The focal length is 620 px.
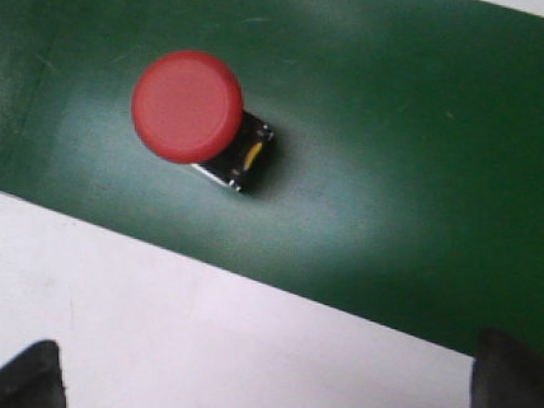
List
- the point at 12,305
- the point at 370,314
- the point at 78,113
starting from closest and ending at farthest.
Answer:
the point at 370,314 → the point at 78,113 → the point at 12,305

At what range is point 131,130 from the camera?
0.290 meters

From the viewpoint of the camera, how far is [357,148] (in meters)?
0.278

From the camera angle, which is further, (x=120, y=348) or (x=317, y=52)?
(x=120, y=348)

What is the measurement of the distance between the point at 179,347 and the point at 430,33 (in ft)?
0.684

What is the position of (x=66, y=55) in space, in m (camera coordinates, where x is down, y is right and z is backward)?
(-0.070, -0.097, -0.297)

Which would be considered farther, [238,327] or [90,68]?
[238,327]

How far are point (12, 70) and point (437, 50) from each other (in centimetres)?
19.8

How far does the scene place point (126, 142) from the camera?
0.289 metres

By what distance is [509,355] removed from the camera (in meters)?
0.102

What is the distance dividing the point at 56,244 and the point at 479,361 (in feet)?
0.978

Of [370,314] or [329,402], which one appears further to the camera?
[329,402]

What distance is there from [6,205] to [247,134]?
0.191m

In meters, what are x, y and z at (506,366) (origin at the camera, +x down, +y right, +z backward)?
(0.026, 0.037, -0.100)

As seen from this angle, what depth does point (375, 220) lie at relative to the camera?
0.274 meters

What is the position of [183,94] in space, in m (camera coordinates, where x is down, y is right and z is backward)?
(-0.037, -0.030, -0.210)

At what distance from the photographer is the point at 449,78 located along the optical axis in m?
0.276

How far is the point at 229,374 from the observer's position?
1.126 ft

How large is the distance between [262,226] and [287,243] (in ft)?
0.045

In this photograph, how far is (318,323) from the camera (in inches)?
13.40

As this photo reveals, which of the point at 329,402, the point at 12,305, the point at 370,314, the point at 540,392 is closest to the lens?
the point at 540,392

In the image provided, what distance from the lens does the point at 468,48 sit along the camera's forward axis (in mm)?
277

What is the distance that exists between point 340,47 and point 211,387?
0.631 ft
